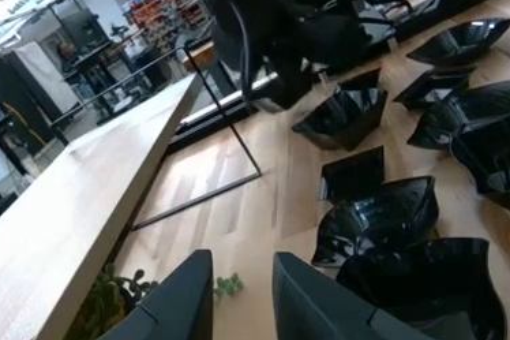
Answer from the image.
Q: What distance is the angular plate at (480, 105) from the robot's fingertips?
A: 37.3 cm.
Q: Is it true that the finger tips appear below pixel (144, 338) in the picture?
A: No.
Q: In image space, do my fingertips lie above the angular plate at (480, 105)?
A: No.
